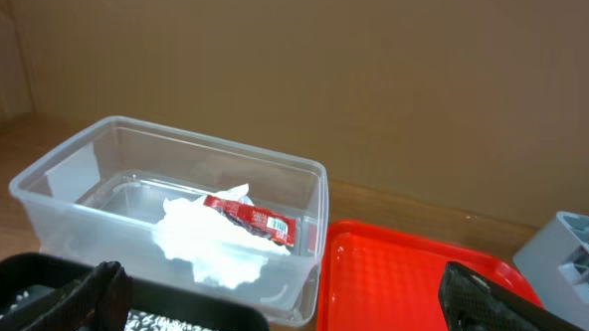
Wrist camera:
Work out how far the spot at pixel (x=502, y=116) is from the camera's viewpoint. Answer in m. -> That's 0.527 m.
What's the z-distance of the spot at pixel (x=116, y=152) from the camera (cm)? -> Maybe 46.3 cm.
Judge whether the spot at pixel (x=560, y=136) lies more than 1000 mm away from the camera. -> no
